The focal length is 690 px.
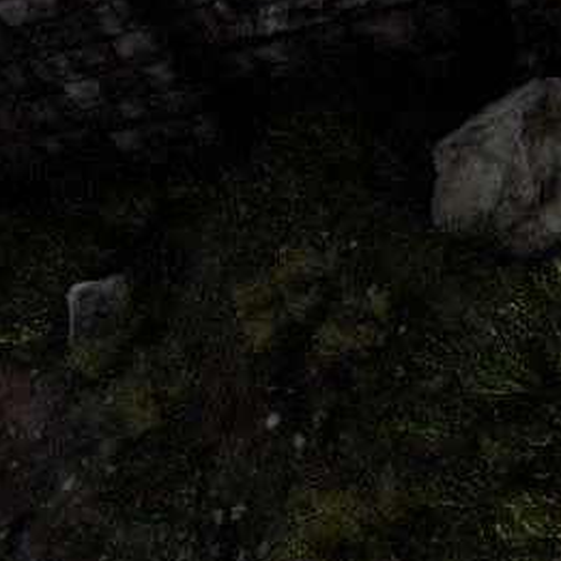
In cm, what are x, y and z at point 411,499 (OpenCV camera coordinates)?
(79, 124, 400)

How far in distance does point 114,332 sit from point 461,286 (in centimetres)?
368

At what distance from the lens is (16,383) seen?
7.63 metres

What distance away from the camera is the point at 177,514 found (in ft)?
18.2

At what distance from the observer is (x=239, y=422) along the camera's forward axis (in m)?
5.47

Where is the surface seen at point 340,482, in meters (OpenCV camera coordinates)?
(0.42, 1.24, 4.43)

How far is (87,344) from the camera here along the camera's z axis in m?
7.06

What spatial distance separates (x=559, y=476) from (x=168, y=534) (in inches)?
121

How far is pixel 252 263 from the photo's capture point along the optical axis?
20.4ft

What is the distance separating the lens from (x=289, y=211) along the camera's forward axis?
5.97m

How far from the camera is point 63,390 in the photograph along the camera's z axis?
7.25m

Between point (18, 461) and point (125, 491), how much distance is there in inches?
54.7

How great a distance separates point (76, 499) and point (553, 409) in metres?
4.24

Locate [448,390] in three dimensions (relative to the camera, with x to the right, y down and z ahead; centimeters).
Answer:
(106, 67, 421)

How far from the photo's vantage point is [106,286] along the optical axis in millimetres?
7371

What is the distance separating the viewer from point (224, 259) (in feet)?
20.9
